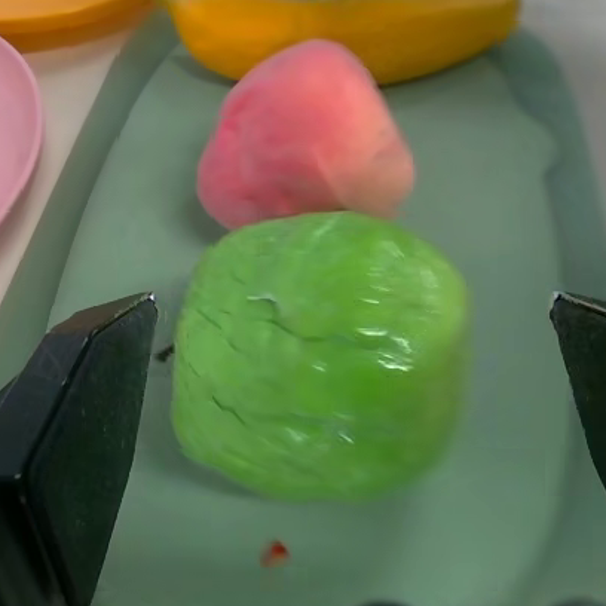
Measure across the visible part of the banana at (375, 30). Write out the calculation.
Actual size ≈ 15.1 cm
Endpoints: (176, 28), (509, 32)
Size in the image = √((509 - 176)² + (32 - 28)²) = 333 px
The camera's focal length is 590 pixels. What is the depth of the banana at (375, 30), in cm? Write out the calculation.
Distance = focal length × actual size / size in the image = 590 × 15.1 / 333 = 26.8 cm
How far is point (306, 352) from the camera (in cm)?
12.1
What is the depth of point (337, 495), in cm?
13.1
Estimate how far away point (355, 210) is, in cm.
17.8
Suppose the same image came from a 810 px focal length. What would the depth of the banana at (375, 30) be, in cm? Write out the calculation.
Distance = focal length × actual size / size in the image = 810 × 15.1 / 333 = 36.7 cm
